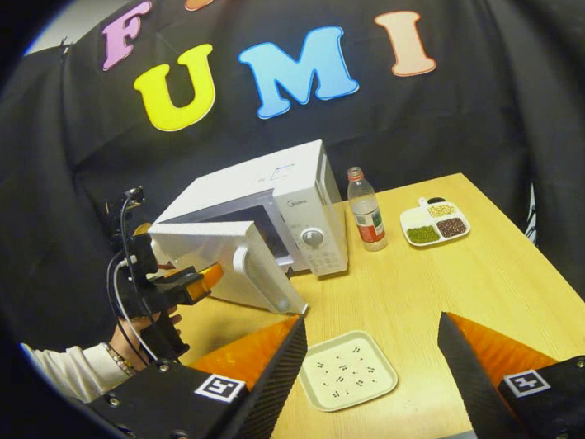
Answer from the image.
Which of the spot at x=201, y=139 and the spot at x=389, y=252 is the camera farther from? I'd go with the spot at x=201, y=139.
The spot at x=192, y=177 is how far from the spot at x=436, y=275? Estimated: 31.7 inches.
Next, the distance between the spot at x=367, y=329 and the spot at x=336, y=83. Looks like 28.3 inches.
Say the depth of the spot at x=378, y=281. Maybe 19.6 inches.
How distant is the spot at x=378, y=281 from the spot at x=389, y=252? It comes to 3.8 inches.
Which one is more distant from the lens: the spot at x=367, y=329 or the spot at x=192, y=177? The spot at x=192, y=177.
